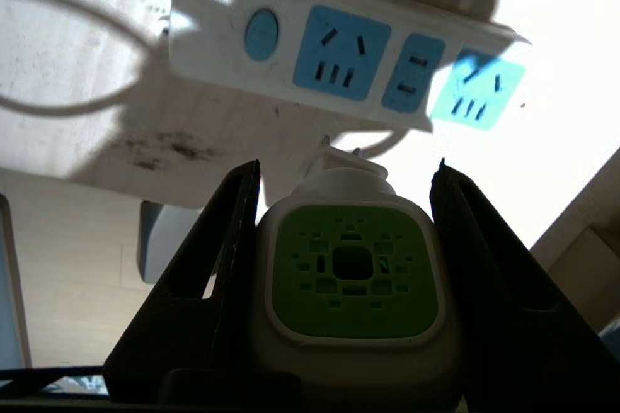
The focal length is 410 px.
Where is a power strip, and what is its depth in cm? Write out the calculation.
Position in the image: (287, 34)
Edge pixels: (172, 5), (517, 85)
Apparent size = √((517 − 172)² + (85 − 5)²) = 354 px
True size ≈ 15.3 cm
Distance = focal length × true size / apparent size = 410 × 15.3 / 354 = 17.7 cm
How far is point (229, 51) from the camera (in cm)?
17.0
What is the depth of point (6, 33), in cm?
18.4
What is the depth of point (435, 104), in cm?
18.5
